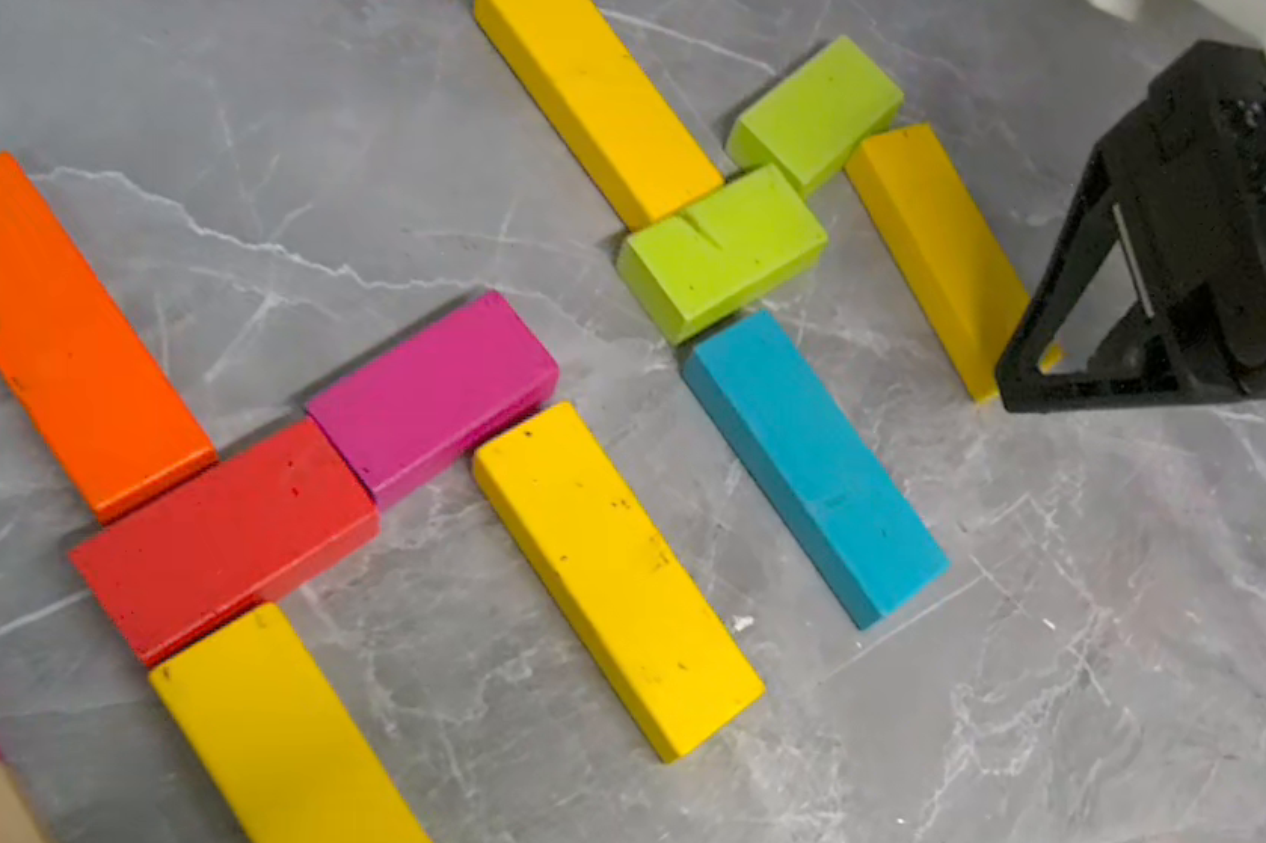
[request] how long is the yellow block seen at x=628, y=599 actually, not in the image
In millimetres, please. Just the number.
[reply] 90
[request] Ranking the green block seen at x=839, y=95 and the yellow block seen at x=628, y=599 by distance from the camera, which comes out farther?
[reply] green block
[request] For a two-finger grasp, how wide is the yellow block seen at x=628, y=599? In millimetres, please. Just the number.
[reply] 31
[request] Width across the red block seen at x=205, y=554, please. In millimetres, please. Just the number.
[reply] 32
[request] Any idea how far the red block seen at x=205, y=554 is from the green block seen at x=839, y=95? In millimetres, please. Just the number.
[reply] 238
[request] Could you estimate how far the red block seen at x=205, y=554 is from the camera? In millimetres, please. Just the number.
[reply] 231
